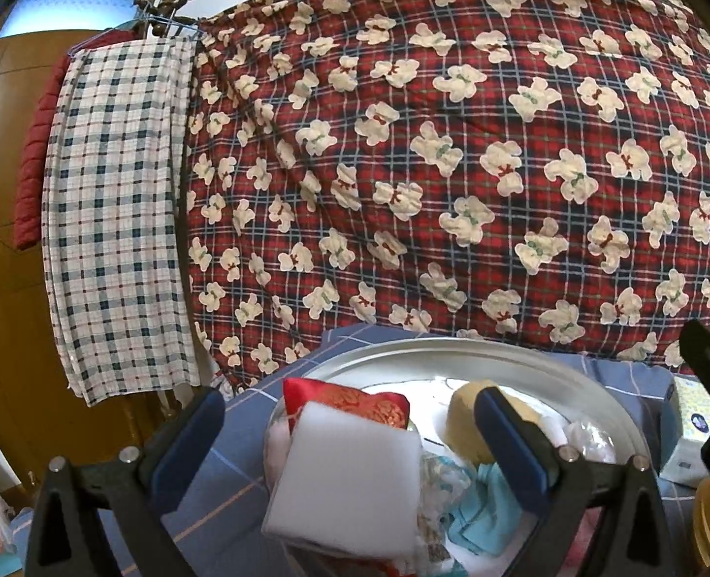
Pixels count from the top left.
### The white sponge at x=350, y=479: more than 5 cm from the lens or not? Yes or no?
yes

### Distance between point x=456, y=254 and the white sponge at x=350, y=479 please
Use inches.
~14.3 in

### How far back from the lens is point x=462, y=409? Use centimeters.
~19.7 cm

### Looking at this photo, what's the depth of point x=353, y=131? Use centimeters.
~43.4 cm

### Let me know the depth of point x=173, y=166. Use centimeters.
~60.9 cm

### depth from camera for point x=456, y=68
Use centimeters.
~33.8 cm

